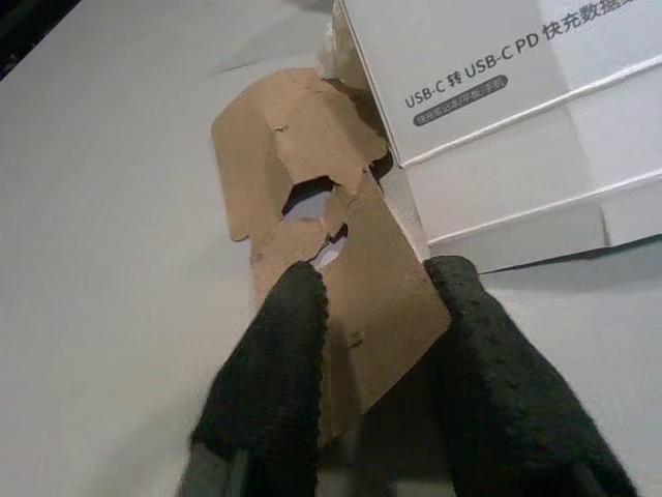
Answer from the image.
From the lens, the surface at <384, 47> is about 104 millimetres away.
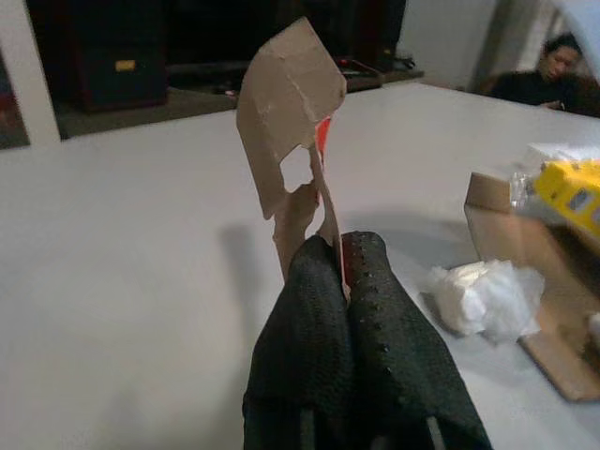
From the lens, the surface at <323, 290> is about 68 millimetres away.
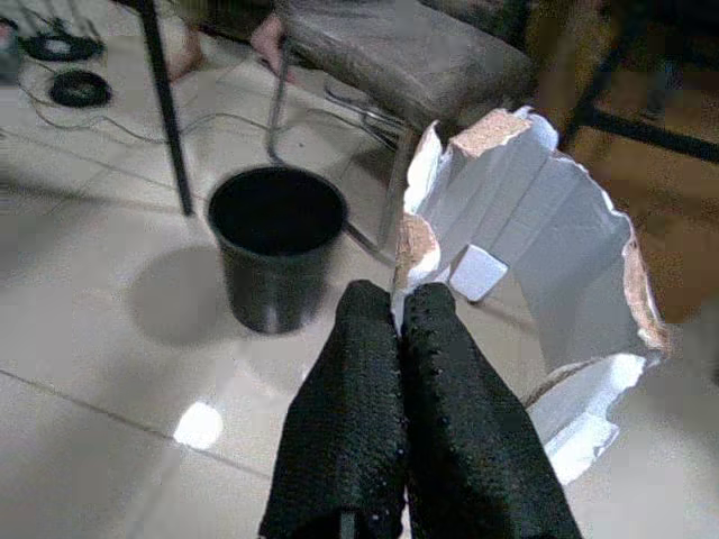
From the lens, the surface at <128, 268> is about 936 millimetres away.
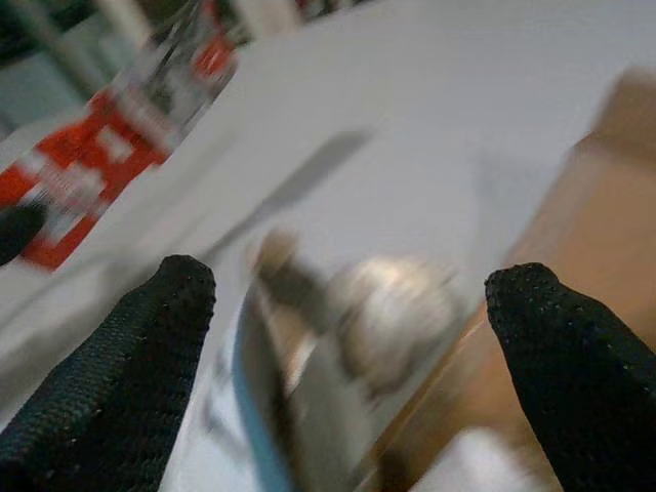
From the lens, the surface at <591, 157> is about 154 millimetres away.
